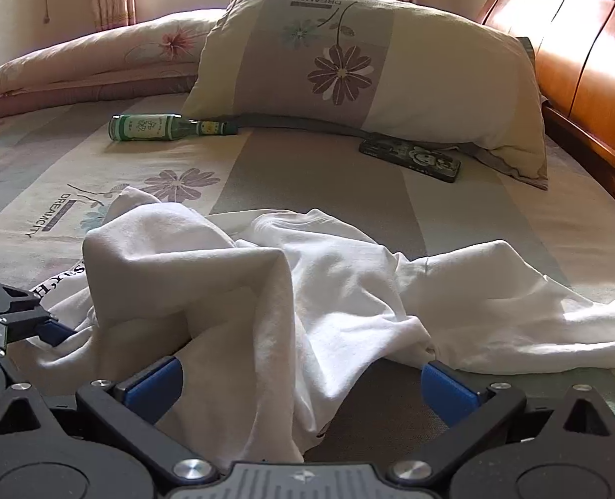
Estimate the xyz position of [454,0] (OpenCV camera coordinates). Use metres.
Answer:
(0.968, -1.670, 1.931)

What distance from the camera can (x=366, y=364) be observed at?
0.633 feet

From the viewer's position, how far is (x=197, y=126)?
616 mm

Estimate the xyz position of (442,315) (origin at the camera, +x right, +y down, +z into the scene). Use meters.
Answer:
(0.109, 0.053, 0.285)

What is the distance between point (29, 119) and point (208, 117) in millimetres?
653

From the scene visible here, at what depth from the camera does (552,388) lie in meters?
0.244

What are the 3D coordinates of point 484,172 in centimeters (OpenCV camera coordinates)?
(29.7, -13.4, 57.0)

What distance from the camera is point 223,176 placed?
50.5 cm

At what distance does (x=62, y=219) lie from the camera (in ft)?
1.363

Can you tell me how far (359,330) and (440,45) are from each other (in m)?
0.557

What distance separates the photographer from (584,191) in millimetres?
561

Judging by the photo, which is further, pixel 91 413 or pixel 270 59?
pixel 270 59

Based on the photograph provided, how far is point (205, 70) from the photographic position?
630 millimetres

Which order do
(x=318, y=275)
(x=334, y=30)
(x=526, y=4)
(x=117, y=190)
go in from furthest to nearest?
(x=526, y=4), (x=334, y=30), (x=117, y=190), (x=318, y=275)

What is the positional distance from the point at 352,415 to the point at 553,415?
0.187 m

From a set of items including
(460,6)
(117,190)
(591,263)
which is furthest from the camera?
(460,6)

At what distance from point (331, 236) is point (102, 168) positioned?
0.426 metres

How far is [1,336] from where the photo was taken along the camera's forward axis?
0.527 ft

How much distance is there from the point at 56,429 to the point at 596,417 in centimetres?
12.2

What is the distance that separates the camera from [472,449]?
0.198ft

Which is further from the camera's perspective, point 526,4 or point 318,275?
point 526,4

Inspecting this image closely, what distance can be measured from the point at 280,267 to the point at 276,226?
0.182 m

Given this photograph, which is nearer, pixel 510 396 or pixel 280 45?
pixel 510 396
